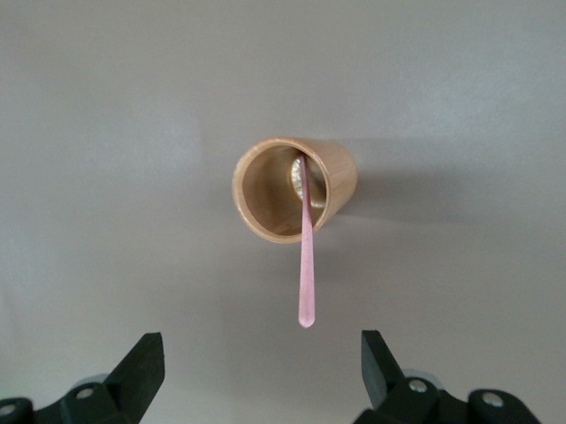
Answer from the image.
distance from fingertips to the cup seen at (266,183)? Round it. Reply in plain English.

The cup sits 18 centimetres from the gripper's fingertips.

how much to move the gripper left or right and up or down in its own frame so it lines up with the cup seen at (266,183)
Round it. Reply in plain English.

Move 1 centimetre left and 7 centimetres up.

